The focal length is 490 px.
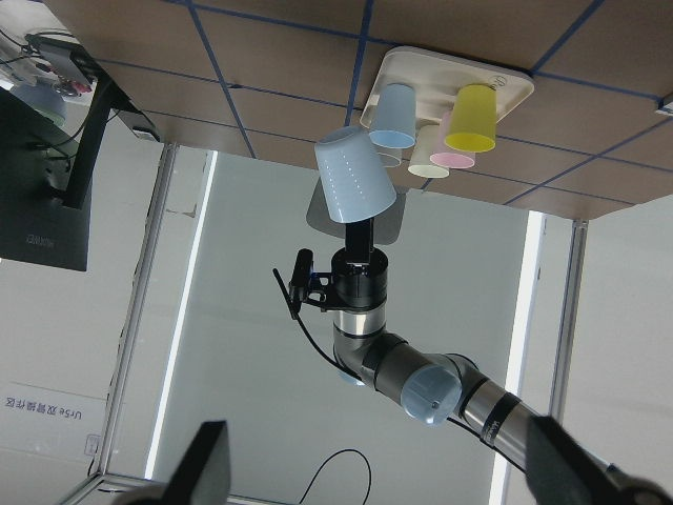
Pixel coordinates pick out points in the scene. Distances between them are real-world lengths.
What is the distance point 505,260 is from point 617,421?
1035mm

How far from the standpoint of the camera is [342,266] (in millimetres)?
628

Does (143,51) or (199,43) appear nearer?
(199,43)

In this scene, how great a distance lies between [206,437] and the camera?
133 mm

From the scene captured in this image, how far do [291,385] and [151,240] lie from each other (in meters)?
1.374

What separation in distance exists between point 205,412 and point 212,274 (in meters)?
0.693

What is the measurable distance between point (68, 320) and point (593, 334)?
271.1 cm

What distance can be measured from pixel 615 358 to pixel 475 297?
827mm

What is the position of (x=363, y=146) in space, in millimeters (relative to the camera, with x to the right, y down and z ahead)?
(29, -124, 572)

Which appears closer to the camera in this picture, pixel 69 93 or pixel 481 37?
pixel 481 37

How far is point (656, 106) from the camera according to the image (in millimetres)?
707

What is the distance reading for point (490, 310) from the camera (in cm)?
255.2

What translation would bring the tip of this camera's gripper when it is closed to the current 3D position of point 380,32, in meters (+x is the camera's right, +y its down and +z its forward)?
(0.043, -0.349, 0.486)

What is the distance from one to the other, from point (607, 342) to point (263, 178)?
79.46 inches

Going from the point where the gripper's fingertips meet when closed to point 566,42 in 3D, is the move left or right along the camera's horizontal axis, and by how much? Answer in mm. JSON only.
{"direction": "right", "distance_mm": 267}

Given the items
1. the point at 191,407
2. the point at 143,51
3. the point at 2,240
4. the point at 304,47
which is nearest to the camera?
the point at 304,47

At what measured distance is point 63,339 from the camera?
2430 mm

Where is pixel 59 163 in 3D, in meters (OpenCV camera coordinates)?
(-0.638, -0.203, 1.115)

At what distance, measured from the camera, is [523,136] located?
897 mm

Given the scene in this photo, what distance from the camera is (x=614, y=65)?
0.626m

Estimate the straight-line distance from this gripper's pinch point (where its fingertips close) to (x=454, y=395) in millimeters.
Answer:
501

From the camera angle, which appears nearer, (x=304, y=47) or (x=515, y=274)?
(x=304, y=47)

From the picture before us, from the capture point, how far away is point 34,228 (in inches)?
40.86

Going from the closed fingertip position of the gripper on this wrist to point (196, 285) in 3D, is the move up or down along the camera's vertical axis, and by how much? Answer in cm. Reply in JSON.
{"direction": "down", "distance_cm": 11.1}

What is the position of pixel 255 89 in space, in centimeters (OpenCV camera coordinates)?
(-15.4, -30.0, 90.3)

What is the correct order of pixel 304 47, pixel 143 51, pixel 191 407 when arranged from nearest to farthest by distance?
pixel 304 47, pixel 143 51, pixel 191 407

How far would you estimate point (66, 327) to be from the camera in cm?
243.6
